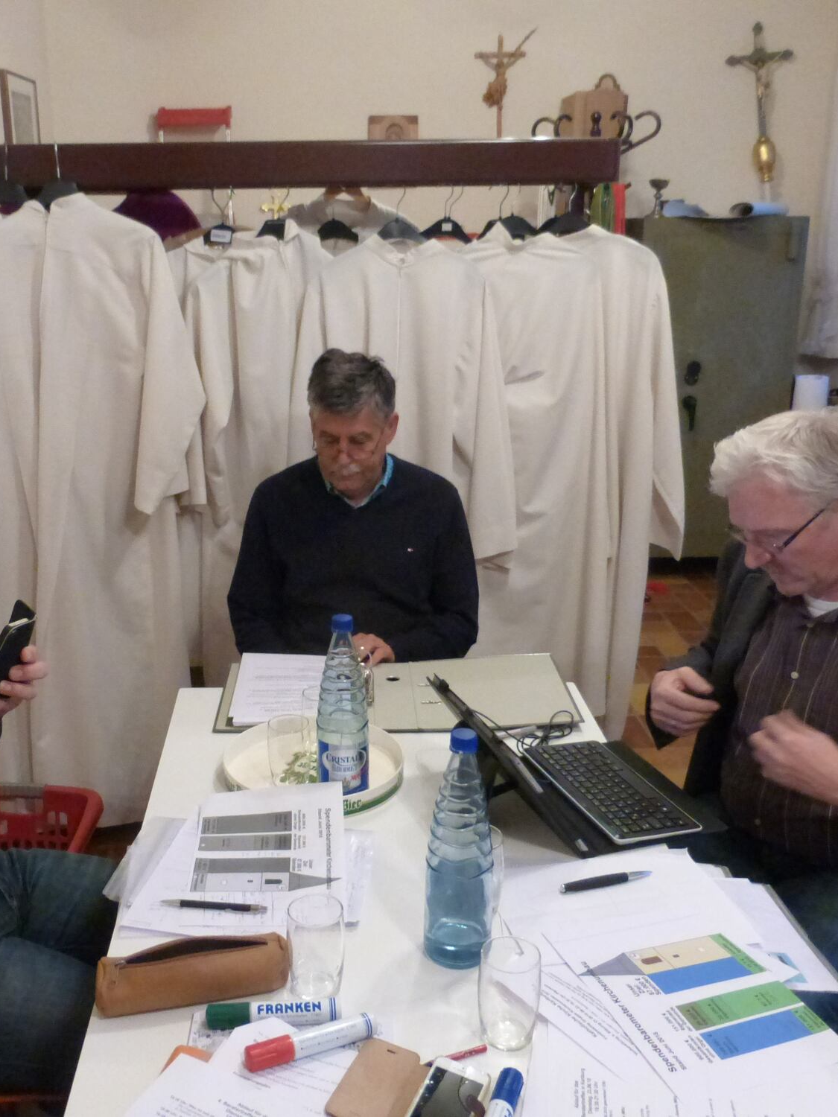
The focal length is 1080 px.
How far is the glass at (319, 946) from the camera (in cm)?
125.0
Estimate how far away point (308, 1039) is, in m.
1.14
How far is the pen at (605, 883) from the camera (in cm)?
142.2
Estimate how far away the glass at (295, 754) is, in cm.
169.6
